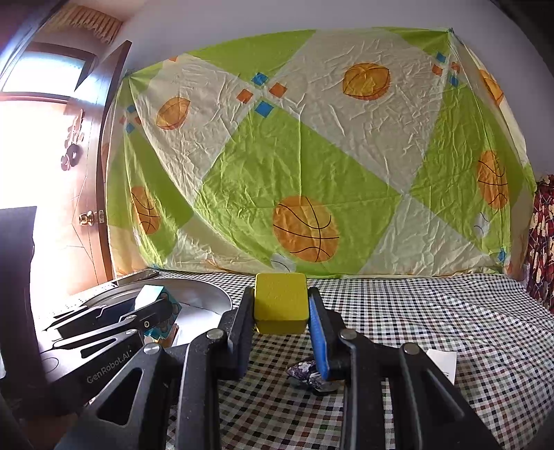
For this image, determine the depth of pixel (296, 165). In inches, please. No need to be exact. 18 in
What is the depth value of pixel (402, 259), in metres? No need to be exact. 0.45 m
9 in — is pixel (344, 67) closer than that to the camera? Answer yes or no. No
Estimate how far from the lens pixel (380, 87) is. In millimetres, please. 382 mm
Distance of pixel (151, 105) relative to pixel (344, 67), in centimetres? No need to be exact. 61 cm
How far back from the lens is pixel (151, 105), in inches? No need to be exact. 21 in
